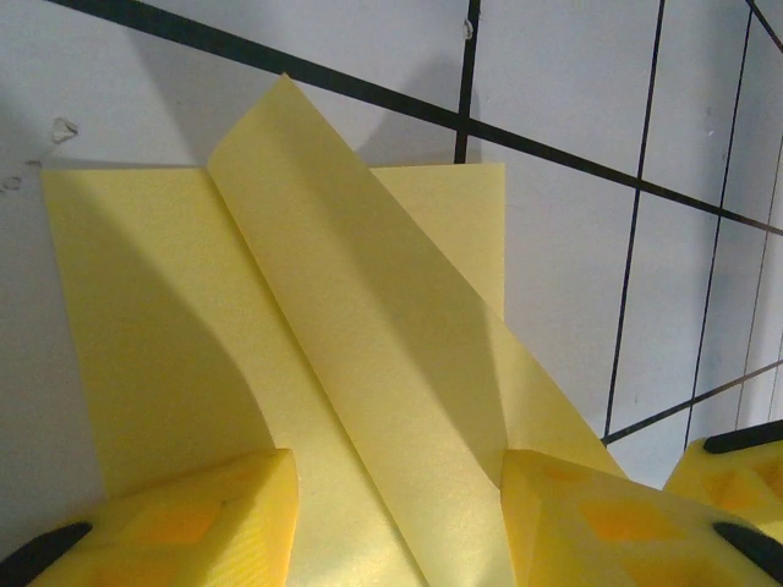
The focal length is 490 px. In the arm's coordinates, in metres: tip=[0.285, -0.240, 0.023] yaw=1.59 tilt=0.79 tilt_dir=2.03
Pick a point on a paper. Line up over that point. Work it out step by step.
Paper: pixel (355, 319)
Spot straight below the gripper: (377, 461)
Gap right in the image ~ -0.006 m
Gap up in the image ~ 0.030 m
Image right, in the arm's axes = (cos(yaw), sin(yaw)) = (cos(1.59), sin(1.59)) = (-0.019, 1.000)
Image up, in the arm's axes = (-sin(yaw), cos(yaw)) = (-1.000, -0.019)
Move = gap right * image right + gap up * image up = -0.006 * (-0.019, 1.000) + 0.030 * (-1.000, -0.019) = (-0.030, -0.007) m
Target = tip + move = (0.285, -0.240) + (-0.030, -0.007) = (0.255, -0.247) m
Distance to move = sqrt((-0.030)**2 + (-0.007)**2) = 0.031 m
Lined up to begin with (within 0.02 m)? 0.031 >= 0.02, so no
